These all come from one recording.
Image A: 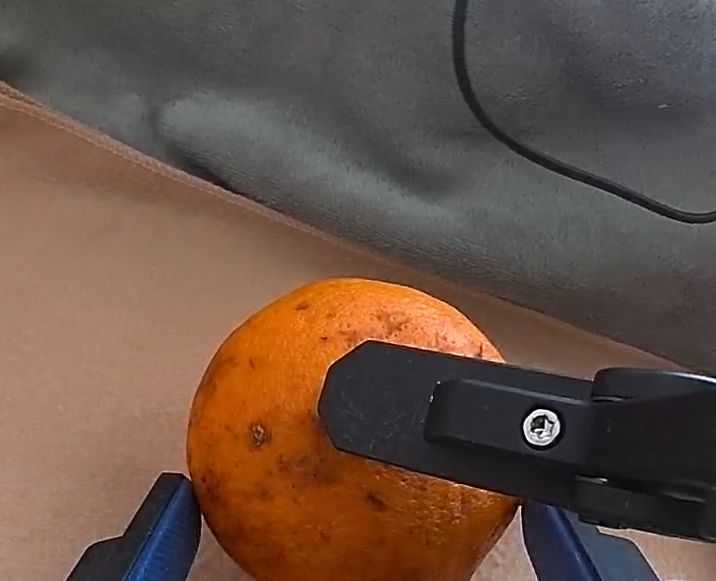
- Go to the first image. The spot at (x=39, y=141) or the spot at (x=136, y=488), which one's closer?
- the spot at (x=136, y=488)
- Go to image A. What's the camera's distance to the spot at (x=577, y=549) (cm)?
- 8.7 cm
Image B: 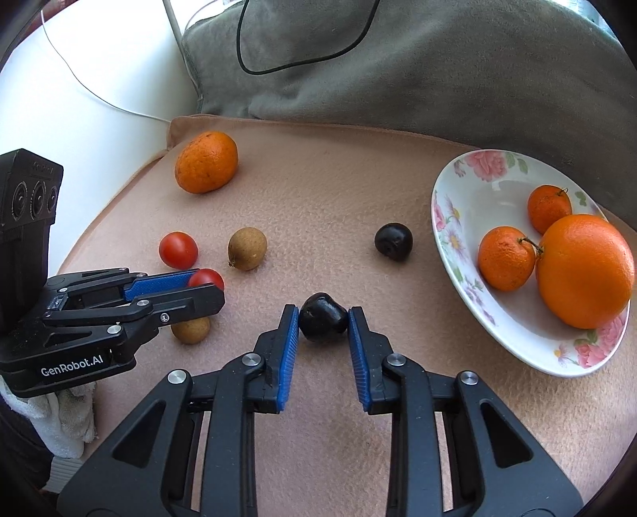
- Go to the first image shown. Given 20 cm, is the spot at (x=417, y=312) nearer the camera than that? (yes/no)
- yes
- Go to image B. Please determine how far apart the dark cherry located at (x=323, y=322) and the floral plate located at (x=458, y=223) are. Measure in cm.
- 9.9 cm
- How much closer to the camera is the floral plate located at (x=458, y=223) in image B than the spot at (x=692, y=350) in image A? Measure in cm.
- 15.5 cm
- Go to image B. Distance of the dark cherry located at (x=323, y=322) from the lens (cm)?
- 11.4 cm
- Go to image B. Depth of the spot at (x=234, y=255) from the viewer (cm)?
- 15.3 cm
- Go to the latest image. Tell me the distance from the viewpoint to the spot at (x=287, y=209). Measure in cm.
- 19.5 cm
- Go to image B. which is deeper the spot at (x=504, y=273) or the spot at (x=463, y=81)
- the spot at (x=463, y=81)
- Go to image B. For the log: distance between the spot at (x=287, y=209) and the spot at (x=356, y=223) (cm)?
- 5.8 cm
